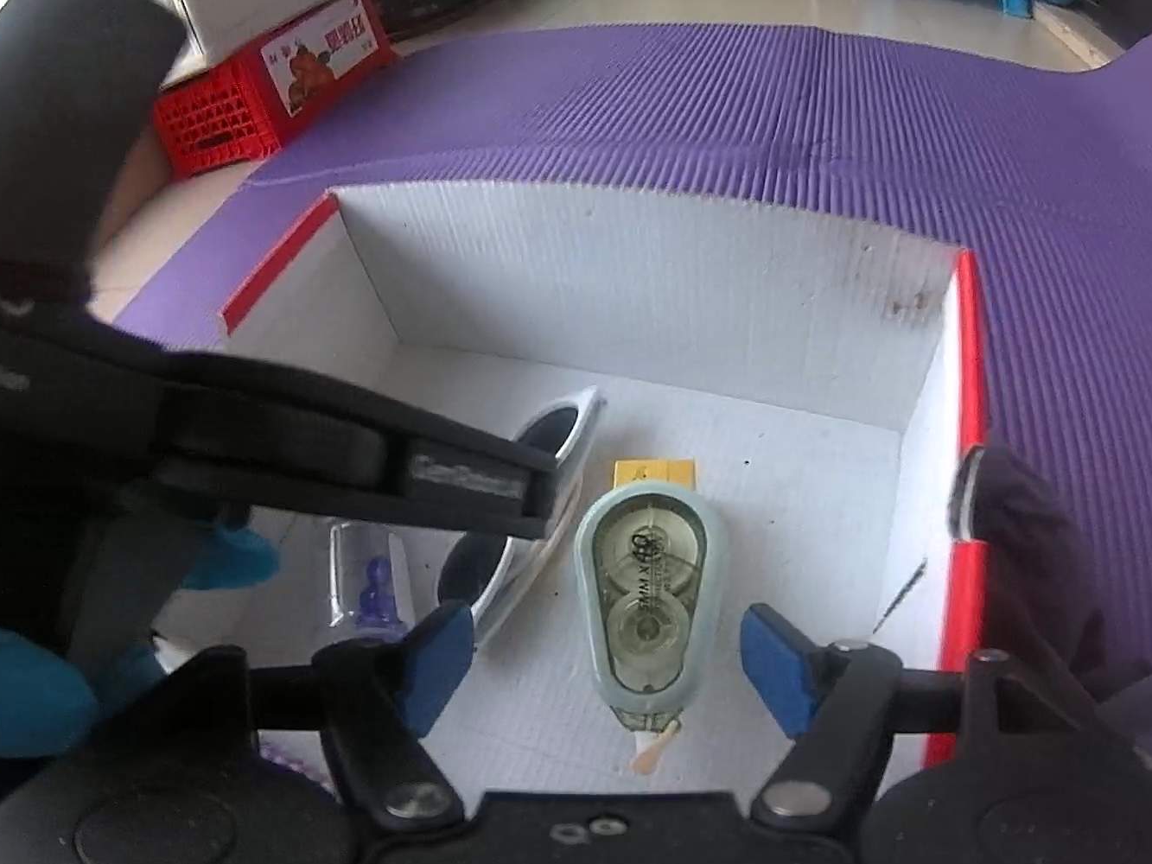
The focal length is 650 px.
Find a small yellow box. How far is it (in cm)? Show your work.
Location: (655, 473)
Edges: (612, 472), (696, 474)
Size in the image = sqrt((696 - 612)**2 + (474 - 472)**2) = 84 px
Real size ~ 3.3 cm
Depth = focal length * real size / size in the image = 650 * 3.3 / 84 = 25.5 cm
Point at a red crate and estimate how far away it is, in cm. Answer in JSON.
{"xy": [268, 90], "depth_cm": 64.7}
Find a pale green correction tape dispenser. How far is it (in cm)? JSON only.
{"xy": [650, 594], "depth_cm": 20.9}
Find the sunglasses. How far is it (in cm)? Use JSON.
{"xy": [473, 569], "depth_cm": 26.1}
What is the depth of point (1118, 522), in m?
0.249
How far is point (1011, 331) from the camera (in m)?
0.331
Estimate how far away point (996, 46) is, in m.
0.698
